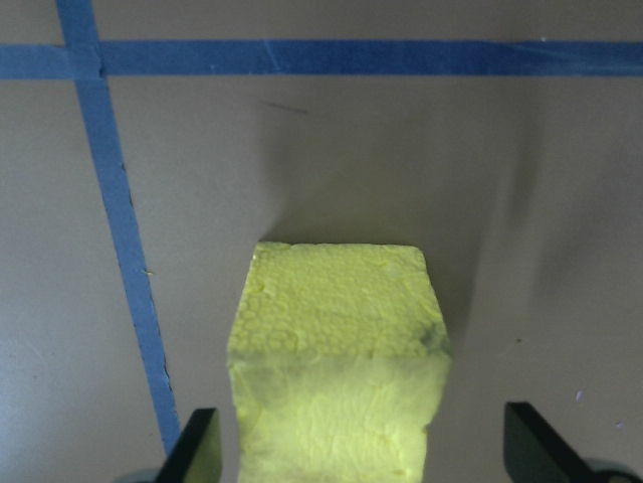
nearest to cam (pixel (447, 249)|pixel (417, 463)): pixel (417, 463)
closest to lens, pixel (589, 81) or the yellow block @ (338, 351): the yellow block @ (338, 351)
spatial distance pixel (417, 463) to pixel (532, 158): 0.10 meters
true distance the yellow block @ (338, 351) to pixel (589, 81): 0.11 meters
